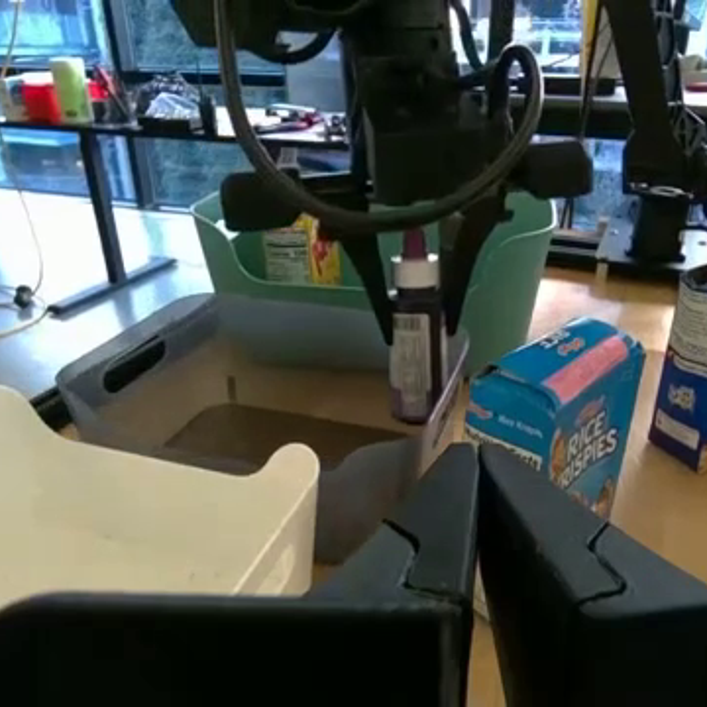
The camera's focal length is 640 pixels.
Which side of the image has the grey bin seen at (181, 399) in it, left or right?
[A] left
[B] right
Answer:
A
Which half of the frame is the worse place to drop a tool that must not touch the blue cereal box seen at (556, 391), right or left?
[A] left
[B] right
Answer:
B
